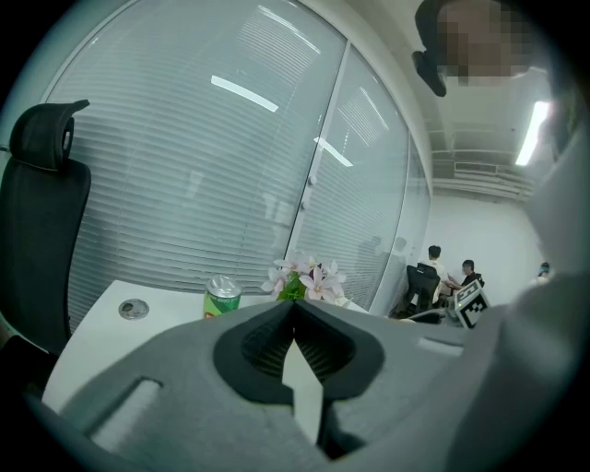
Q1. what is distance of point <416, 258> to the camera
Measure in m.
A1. 2.29 m

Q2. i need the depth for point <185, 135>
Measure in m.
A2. 0.26 m

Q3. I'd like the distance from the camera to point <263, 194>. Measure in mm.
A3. 424 mm

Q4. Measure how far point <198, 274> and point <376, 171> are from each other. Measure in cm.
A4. 103 cm

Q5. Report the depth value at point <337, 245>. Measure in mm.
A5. 675 mm

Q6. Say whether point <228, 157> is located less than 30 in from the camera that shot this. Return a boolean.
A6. true

